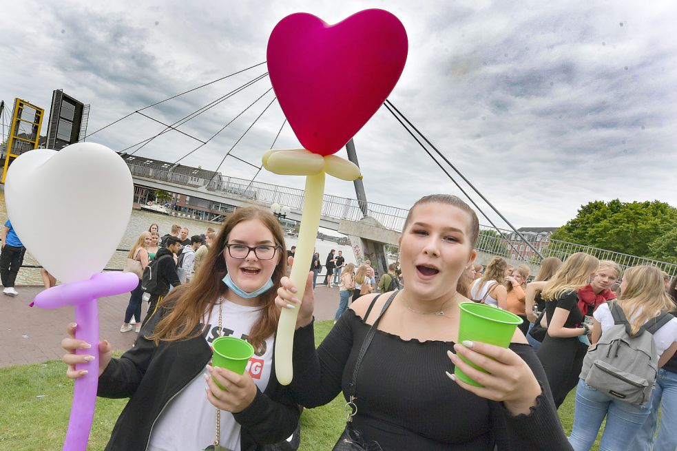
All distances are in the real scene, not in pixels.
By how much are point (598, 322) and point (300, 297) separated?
10.2ft

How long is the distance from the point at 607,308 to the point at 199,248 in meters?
6.48

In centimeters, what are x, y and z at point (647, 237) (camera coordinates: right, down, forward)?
(2387, 96, 2841)

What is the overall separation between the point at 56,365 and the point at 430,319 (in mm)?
4644

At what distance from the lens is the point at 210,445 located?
4.69ft

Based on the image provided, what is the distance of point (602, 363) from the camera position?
2760 millimetres

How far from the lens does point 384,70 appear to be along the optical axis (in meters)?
1.11

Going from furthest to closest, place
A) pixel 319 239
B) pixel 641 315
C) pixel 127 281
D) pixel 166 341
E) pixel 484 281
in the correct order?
pixel 319 239
pixel 484 281
pixel 641 315
pixel 166 341
pixel 127 281

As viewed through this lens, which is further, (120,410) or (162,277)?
(162,277)

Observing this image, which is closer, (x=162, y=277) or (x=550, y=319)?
(x=550, y=319)

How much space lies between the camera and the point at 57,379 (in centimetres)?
387

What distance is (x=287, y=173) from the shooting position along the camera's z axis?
1199 millimetres

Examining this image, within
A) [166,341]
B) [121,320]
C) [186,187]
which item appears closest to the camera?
[166,341]

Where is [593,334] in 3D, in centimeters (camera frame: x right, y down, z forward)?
(224, 96, 323)

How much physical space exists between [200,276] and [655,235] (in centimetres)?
3601

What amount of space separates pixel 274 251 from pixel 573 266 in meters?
3.21

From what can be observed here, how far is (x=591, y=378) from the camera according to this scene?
109 inches

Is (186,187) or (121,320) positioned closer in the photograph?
(121,320)

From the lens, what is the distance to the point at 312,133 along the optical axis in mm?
1190

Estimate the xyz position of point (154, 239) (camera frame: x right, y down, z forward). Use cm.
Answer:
(-325, 24, 650)

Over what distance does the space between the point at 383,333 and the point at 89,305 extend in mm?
1006

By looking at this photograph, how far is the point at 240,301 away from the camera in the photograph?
67.4 inches

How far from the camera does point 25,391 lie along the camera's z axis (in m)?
3.53
